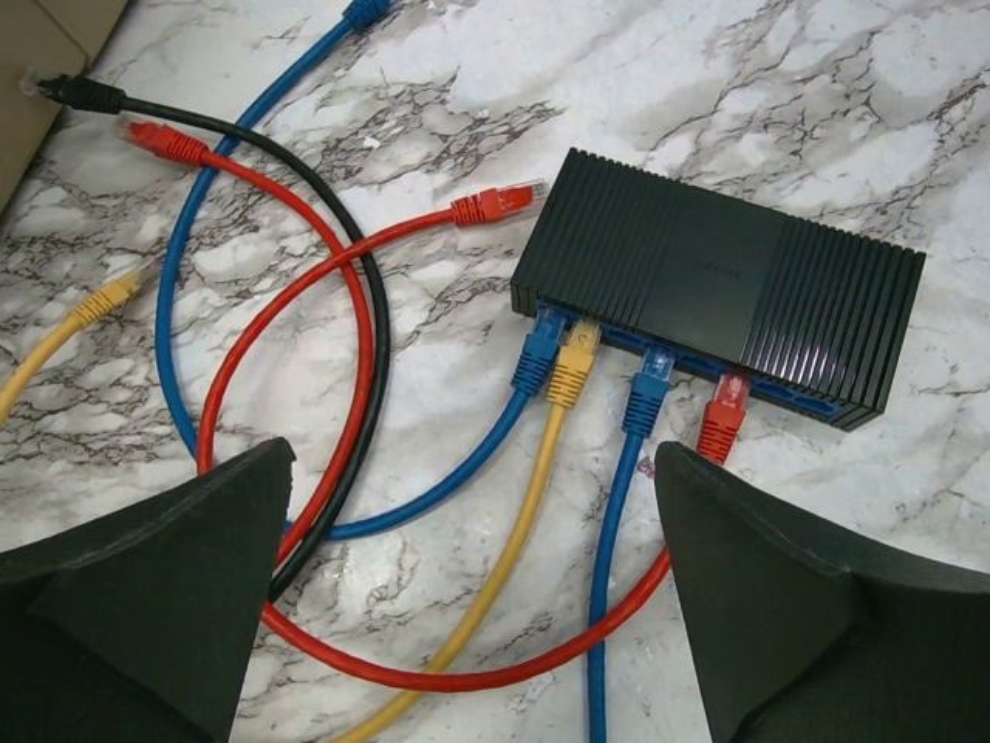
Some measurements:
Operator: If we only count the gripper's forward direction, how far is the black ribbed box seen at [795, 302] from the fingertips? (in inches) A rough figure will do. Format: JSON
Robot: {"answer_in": 3}
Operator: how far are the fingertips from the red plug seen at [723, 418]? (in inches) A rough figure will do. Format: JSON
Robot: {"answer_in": 4}
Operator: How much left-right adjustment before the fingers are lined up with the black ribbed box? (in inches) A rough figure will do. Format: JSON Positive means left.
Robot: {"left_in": -5}
